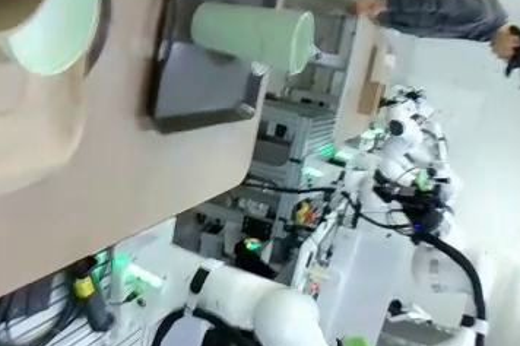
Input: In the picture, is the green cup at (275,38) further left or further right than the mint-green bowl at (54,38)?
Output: right
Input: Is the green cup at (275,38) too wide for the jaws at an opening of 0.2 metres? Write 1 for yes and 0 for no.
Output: 0
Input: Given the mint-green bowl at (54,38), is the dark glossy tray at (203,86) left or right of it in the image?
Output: right
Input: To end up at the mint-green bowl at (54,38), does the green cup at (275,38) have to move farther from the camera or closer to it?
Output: closer
